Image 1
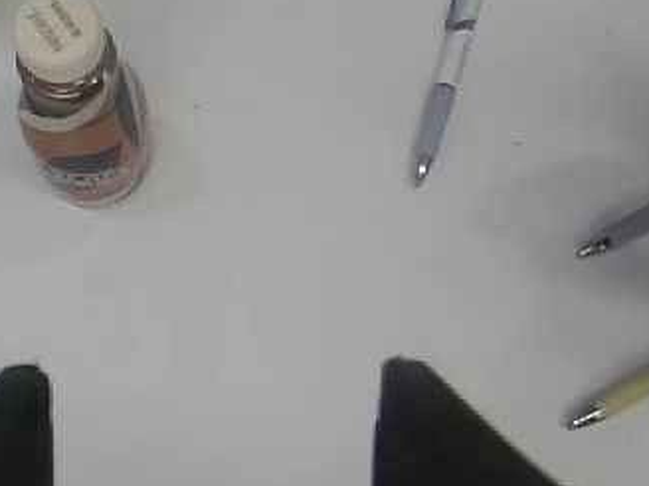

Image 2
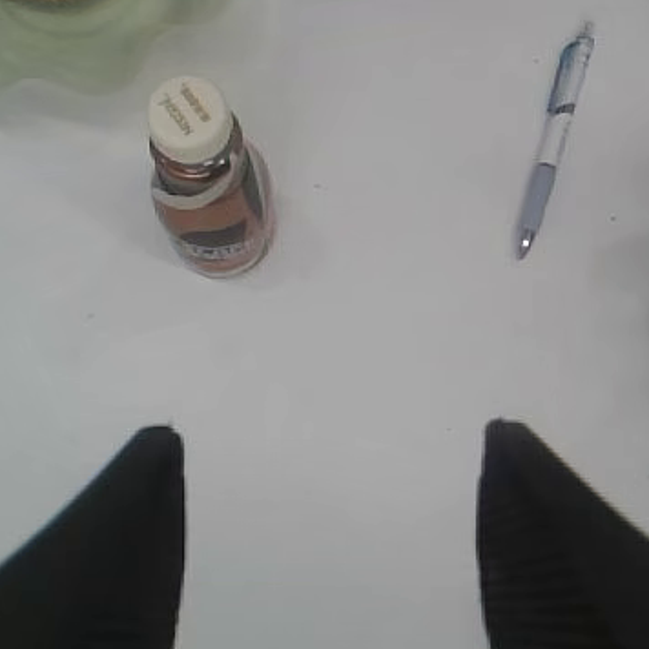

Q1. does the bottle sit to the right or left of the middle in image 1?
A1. Left.

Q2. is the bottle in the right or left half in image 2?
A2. Left.

